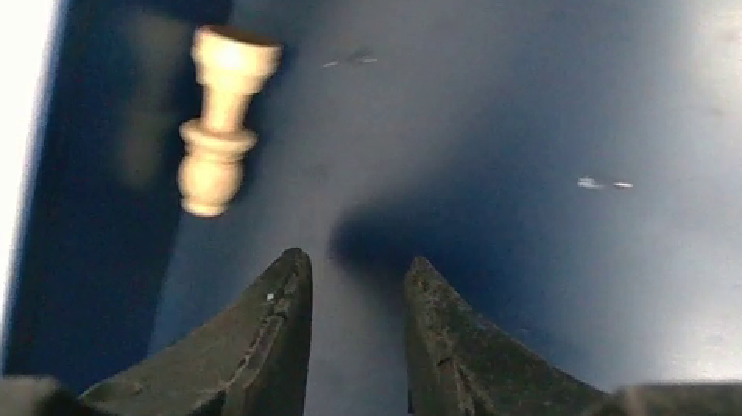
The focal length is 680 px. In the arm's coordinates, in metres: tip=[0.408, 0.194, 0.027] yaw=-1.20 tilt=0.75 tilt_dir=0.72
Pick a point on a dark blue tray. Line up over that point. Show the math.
Dark blue tray: at (686, 131)
Where the gripper would land: (363, 261)
Offset right in the picture: about 0.065 m
Offset up in the picture: about 0.032 m
Picture right, in the arm's axes = (cos(yaw), sin(yaw)) = (cos(-1.20), sin(-1.20)) = (0.362, -0.932)
Picture up, in the arm's axes = (-sin(yaw), cos(yaw)) = (0.932, 0.362)
Move = offset right * picture right + offset up * picture up = 0.065 * (0.362, -0.932) + 0.032 * (0.932, 0.362) = (0.053, -0.049) m
Goal = tip + move = (0.408, 0.194) + (0.053, -0.049) = (0.461, 0.145) m
Length of the move = sqrt(0.053^2 + (-0.049)^2) = 0.072 m
Lined up already (within 0.02 m)? 0.072 >= 0.02, so no
